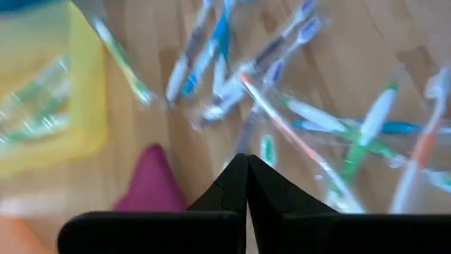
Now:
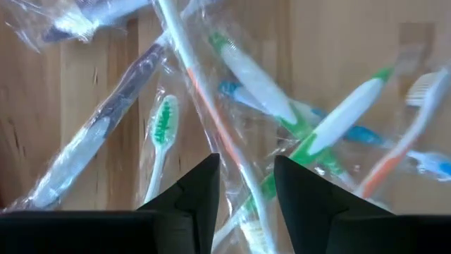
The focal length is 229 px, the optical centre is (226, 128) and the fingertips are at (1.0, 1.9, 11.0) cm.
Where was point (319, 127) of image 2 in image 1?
[362, 128]
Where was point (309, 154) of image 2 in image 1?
[362, 146]
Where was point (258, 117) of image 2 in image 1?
[322, 135]
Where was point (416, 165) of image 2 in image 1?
[450, 135]
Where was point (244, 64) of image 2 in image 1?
[303, 107]
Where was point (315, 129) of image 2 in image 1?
[360, 130]
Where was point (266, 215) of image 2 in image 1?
[348, 192]
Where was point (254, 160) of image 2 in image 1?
[329, 159]
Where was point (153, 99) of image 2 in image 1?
[259, 141]
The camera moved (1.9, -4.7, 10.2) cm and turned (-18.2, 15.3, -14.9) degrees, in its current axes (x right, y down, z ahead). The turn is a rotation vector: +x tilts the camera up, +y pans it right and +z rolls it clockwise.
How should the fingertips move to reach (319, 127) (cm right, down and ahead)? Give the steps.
Same point in image 1: (362, 128)
Lens distortion: small
Without the rotation = (362, 128) rotated by (18.2, -15.3, 14.9) degrees = (297, 83)
Disparity in y = 83 - 127 = -44 px
Pixels from centre = 83 - 128 = -45 px
Depth = (focal length · move down - pixels from centre · move ahead) / disparity = (229 · (-4.7) - (-45) · 10.2) / (-44) = (-1076.3 - (-459)) / (-44) = -617.3 / (-44) = 14.0 cm
Right of the camera = (x - centre x) · depth / focal length = (319 - 226) · 14.0 / 229 = 5.7 cm
Down from the camera = (y - centre y) · depth / focal length = (127 - 128) · 14.0 / 229 = -0.1 cm
Offset = (right, down, depth) - fingertips = (5.7, -0.1, 14.0) - (1.0, 1.9, 11.0) = (4.7, -2.0, 3.0) cm
If I closed now, would that point be between the fingertips? no
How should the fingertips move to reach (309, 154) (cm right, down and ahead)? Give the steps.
Same point in image 1: (362, 146)
Lens distortion: small
Without the rotation = (362, 146) rotated by (18.2, -15.3, 14.9) degrees = (291, 99)
Disparity in y = 99 - 154 = -55 px
Pixels from centre = 99 - 128 = -29 px
Depth = (focal length · move down - pixels from centre · move ahead) / disparity = (229 · (-4.7) - (-29) · 10.2) / (-55) = (-1076.3 - (-295.8)) / (-55) = -780.5 / (-55) = 14.2 cm
Right of the camera = (x - centre x) · depth / focal length = (309 - 226) · 14.2 / 229 = 5.1 cm
Down from the camera = (y - centre y) · depth / focal length = (154 - 128) · 14.2 / 229 = 1.6 cm
Offset = (right, down, depth) - fingertips = (5.1, 1.6, 14.2) - (1.0, 1.9, 11.0) = (4.1, -0.3, 3.2) cm
If I closed now, would that point be between the fingertips? no
